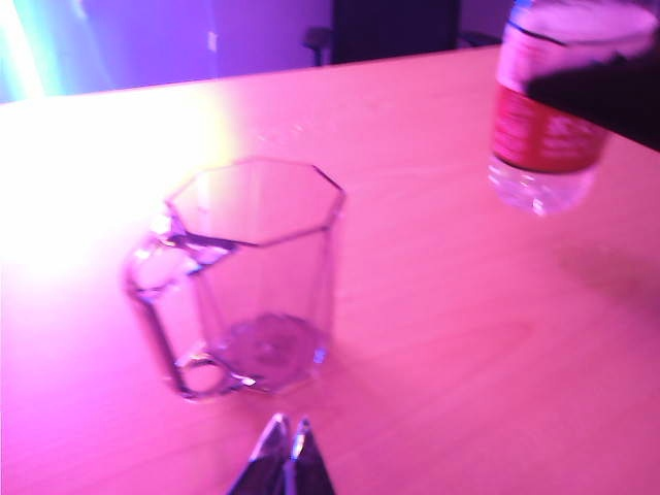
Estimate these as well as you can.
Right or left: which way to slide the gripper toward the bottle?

Right

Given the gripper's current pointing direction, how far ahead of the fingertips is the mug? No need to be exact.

~4 inches

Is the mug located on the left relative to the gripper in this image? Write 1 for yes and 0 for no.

1

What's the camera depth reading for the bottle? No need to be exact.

~12 inches

